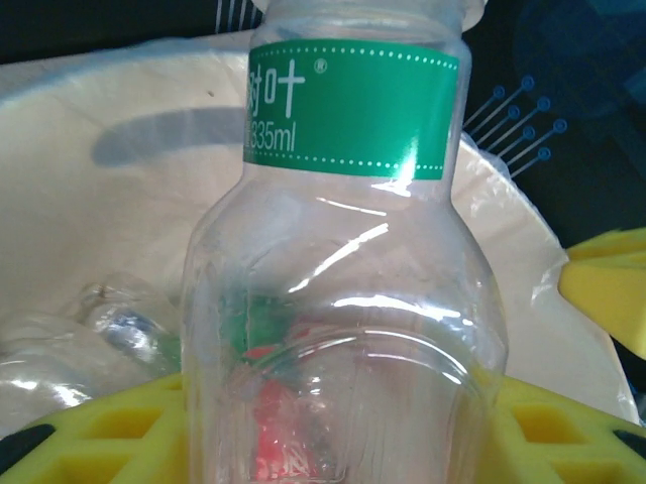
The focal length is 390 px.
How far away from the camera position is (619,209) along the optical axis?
0.493 metres

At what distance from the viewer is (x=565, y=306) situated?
0.178m

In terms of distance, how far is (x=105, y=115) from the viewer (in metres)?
0.141

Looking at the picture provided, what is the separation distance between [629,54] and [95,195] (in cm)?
54.4

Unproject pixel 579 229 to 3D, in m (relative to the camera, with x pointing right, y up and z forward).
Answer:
(0.357, 0.017, 0.541)

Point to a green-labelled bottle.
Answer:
(342, 253)

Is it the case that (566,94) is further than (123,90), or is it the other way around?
(566,94)

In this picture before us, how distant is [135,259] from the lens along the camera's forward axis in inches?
8.33

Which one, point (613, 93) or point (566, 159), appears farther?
point (566, 159)

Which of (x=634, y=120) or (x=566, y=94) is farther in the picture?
(x=566, y=94)

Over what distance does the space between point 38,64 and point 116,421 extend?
0.525 meters

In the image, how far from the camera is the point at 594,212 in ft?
1.698

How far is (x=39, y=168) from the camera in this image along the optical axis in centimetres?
13.9

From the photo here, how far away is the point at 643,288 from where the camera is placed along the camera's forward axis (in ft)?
0.444

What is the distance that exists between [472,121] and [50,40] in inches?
22.50

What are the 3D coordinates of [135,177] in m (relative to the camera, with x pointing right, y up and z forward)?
(-0.080, 0.027, 0.167)

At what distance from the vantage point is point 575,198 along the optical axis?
1.738ft

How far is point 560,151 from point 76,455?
0.609 meters
